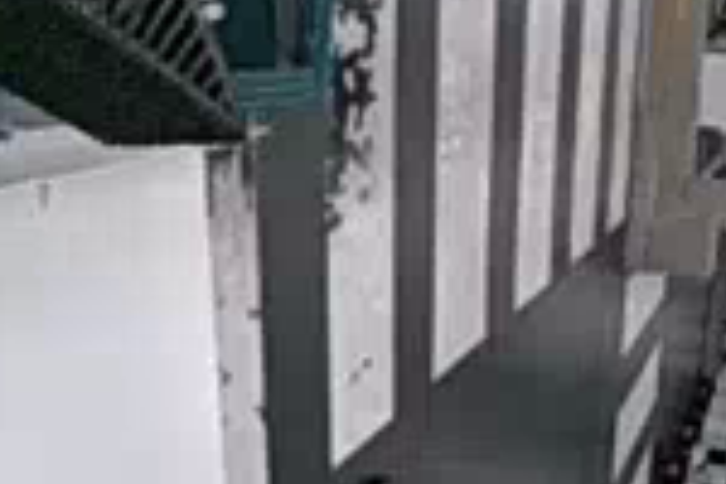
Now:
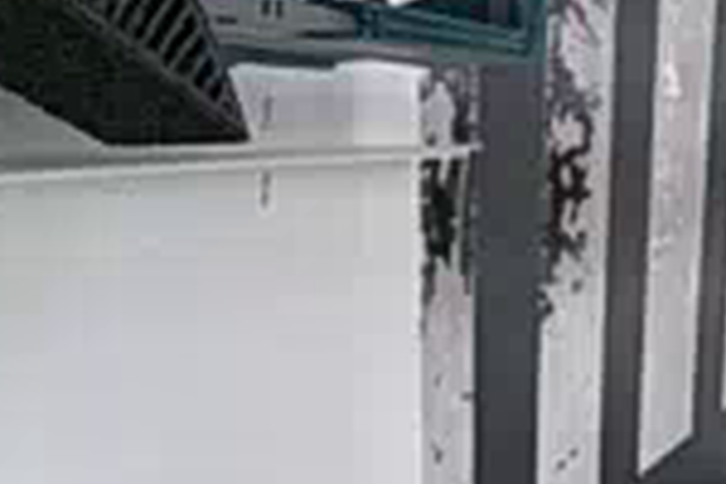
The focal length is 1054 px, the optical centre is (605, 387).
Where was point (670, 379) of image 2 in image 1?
[462, 284]
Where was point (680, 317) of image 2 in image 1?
[471, 220]
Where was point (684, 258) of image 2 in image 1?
[474, 161]
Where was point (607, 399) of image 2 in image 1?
[400, 307]
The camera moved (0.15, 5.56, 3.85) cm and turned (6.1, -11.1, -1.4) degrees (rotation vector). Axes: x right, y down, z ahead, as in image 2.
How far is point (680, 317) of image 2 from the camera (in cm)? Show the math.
Match in image 1: (471, 220)
Lens distortion: small
Corrected for the turn = (471, 220) rotated by (-6.1, 11.1, 1.4) degrees = (679, 334)
Parallax in y = 334 - 317 = 17 px
Pixels from centre = 334 - 387 = -53 px
Depth = (focal length * move down - pixels from centre * move ahead) / parallax = (1054 * 5.56 - (-53) * 3.85) / 17 = (5860.24 - (-204.05)) / 17 = 6064.29 / 17 = 356.7 cm
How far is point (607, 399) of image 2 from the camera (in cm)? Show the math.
Match in image 1: (400, 307)
Lens distortion: small
Corrected for the turn = (400, 307) rotated by (-6.1, 11.1, 1.4) degrees = (608, 418)
Parallax in y = 418 - 399 = 19 px
Pixels from centre = 418 - 387 = 31 px
Depth = (focal length * move down - pixels from centre * move ahead) / parallax = (1054 * 5.56 - 31 * 3.85) / 19 = (5860.24 - 119.35) / 19 = 5740.89 / 19 = 302.2 cm
